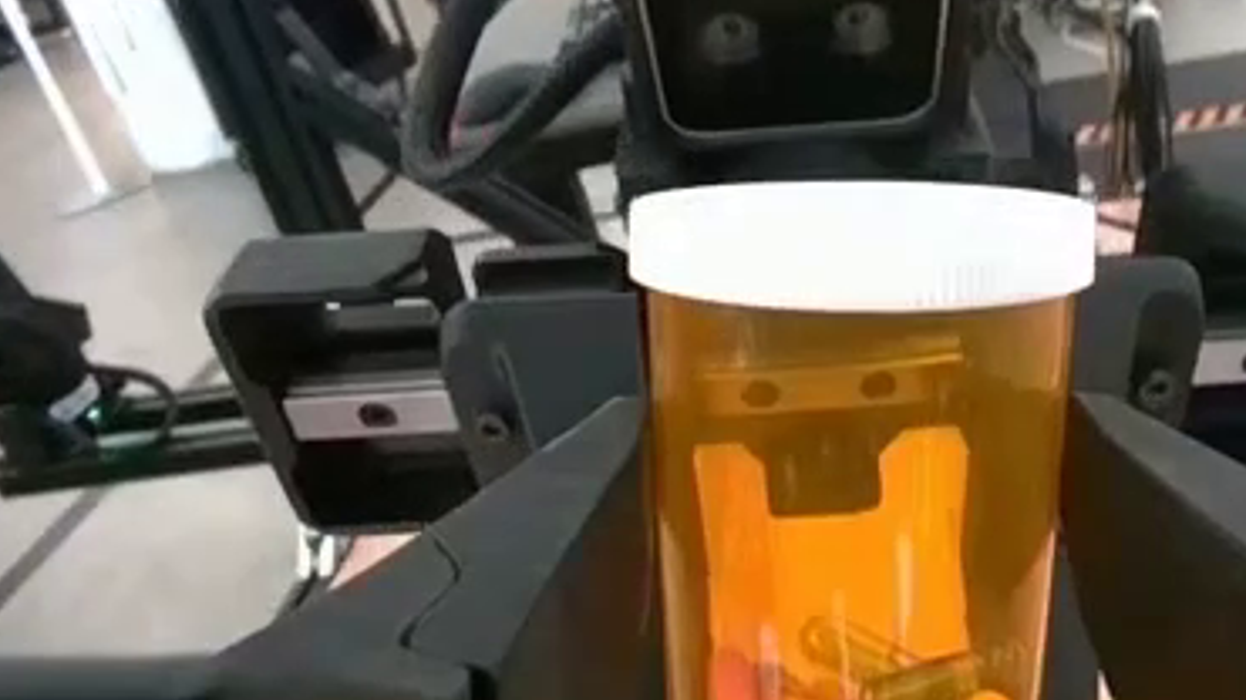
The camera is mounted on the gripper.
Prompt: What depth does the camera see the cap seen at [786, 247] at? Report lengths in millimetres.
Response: roughly 91 millimetres

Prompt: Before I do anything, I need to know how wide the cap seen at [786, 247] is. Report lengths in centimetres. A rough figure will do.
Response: roughly 1 centimetre

